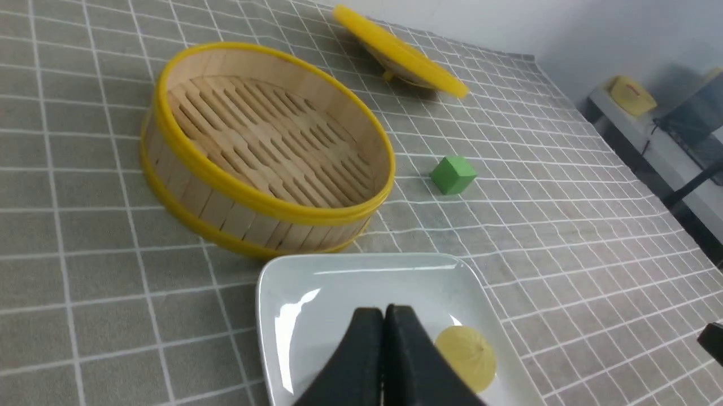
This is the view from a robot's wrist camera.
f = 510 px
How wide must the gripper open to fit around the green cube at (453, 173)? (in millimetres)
Just about 47 millimetres.
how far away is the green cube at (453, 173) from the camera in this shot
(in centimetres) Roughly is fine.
60 centimetres or so.
